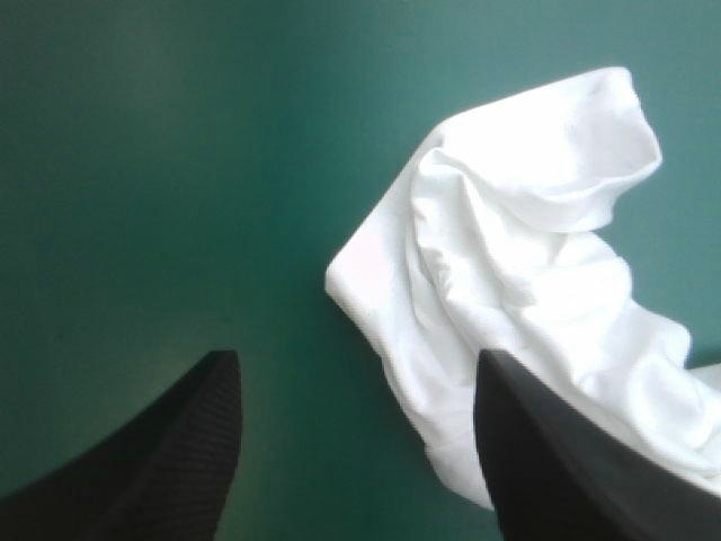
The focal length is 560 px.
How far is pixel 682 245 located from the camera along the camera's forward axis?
222mm

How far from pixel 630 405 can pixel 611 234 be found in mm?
67

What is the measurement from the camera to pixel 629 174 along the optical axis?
0.698 feet

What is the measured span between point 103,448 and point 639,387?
0.180m

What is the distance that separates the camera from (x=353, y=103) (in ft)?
0.780

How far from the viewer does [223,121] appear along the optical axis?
0.798ft

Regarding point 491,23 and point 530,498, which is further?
point 491,23

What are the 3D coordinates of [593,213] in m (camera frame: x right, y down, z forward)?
(0.090, -0.011, 0.213)

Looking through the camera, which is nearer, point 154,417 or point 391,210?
point 154,417

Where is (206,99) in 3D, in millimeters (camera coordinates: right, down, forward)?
(-65, -63, 244)

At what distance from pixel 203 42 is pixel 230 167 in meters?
0.057

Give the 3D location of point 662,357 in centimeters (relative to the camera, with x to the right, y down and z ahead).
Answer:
(10.9, 4.1, 20.0)

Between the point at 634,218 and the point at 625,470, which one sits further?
the point at 634,218

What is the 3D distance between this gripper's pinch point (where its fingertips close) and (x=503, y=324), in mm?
103

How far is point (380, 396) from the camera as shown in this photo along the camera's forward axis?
23.0 centimetres

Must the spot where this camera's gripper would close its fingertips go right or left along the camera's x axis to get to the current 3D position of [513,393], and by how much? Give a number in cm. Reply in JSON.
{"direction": "right", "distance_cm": 2.5}

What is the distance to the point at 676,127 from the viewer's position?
225 millimetres

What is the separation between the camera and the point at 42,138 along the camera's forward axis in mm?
251

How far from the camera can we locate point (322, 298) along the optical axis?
0.234 metres

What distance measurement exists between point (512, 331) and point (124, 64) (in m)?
0.200

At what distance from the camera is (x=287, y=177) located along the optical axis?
0.785ft

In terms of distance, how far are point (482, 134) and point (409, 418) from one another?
0.117 m

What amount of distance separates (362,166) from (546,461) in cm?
17.0

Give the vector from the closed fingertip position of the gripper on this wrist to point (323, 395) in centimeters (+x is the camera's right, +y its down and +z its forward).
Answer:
(-1.5, 3.2, 11.2)

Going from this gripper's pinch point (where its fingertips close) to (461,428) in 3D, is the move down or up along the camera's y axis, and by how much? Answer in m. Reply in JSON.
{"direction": "down", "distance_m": 0.041}
